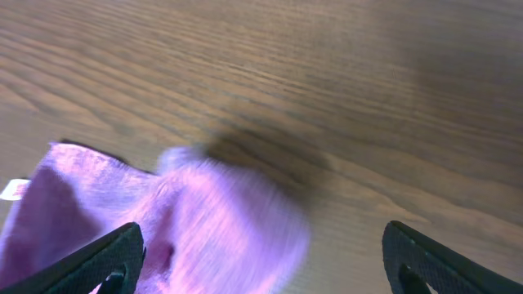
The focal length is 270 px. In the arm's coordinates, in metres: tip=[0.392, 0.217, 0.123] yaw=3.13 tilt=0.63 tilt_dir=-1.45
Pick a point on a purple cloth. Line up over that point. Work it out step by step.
Purple cloth: at (218, 220)
Where the gripper would land: (275, 218)
Offset right in the picture ≈ -0.048 m
Offset up in the picture ≈ -0.003 m
Picture right, in the arm's axes = (cos(yaw), sin(yaw)) = (cos(3.13), sin(3.13)) = (-1.000, 0.012)
Picture up, in the arm's axes = (-sin(yaw), cos(yaw)) = (-0.012, -1.000)
Move = offset right · picture right + offset up · picture up = -0.048 · (-1.000, 0.012) + (-0.003) · (-0.012, -1.000) = (0.048, 0.002) m
Goal = tip + move = (0.392, 0.217) + (0.048, 0.002) = (0.440, 0.219) m
Length of the move = √(0.048² + 0.002²) = 0.048 m
Lined up before moving (within 0.02 m)? 0.048 ≥ 0.02, so no
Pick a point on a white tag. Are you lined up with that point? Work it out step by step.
White tag: at (13, 191)
Where the gripper would land: (275, 218)
Offset right in the picture ≈ -0.247 m
Offset up in the picture ≈ 0.021 m
Picture right, in the arm's axes = (cos(yaw), sin(yaw)) = (cos(3.13), sin(3.13)) = (-1.000, 0.012)
Picture up, in the arm's axes = (-sin(yaw), cos(yaw)) = (-0.012, -1.000)
Move = offset right · picture right + offset up · picture up = -0.247 · (-1.000, 0.012) + 0.021 · (-0.012, -1.000) = (0.247, -0.024) m
Goal = tip + move = (0.392, 0.217) + (0.247, -0.024) = (0.639, 0.193) m
Length of the move = √(0.247² + (-0.024)²) = 0.248 m
Lined up (within 0.02 m)? 0.248 ≥ 0.02, so no
